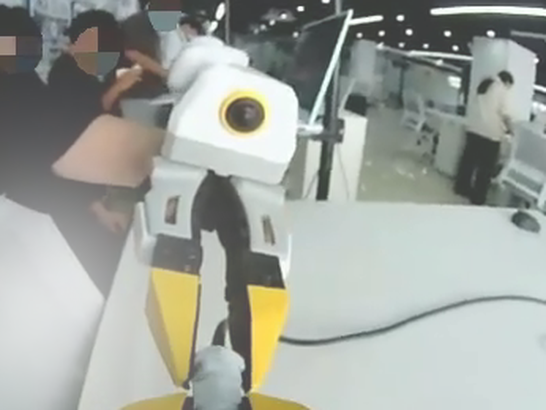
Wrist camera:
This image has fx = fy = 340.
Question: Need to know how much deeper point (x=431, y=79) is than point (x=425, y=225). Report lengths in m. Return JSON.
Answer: {"value_m": 3.907}

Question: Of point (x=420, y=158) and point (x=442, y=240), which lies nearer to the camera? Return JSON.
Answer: {"value": "point (x=442, y=240)"}

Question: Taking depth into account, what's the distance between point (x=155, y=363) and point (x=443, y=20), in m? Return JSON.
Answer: {"value_m": 5.917}

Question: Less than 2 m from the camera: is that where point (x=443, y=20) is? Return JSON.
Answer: {"value": false}

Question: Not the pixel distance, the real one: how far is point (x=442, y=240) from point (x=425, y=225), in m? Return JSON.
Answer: {"value_m": 0.066}

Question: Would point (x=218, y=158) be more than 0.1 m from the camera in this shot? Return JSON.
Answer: {"value": true}

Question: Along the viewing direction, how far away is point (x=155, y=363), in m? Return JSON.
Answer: {"value_m": 0.276}

